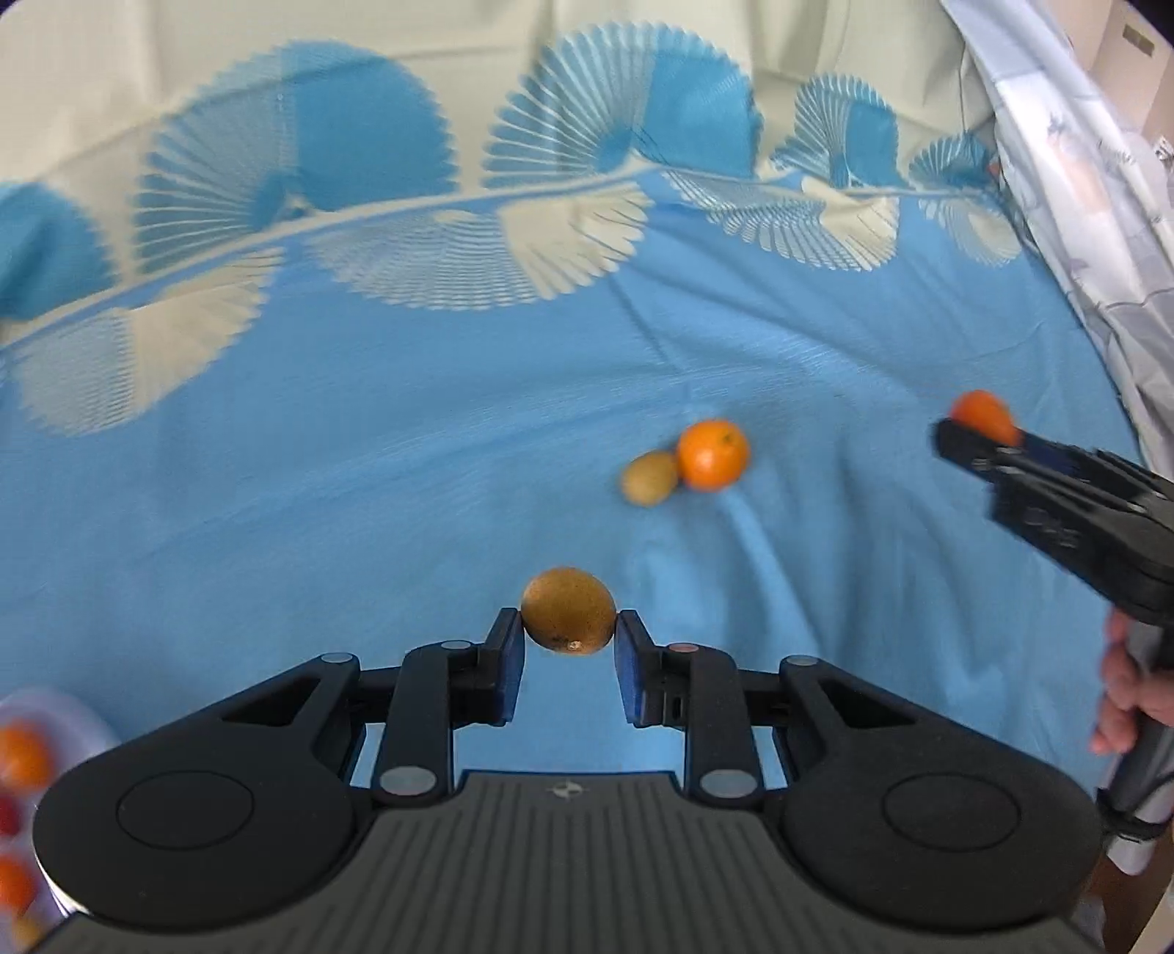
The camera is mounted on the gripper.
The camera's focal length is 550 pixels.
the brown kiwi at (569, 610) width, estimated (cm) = 2
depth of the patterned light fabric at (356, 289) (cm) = 34
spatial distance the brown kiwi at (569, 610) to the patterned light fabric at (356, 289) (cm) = 31
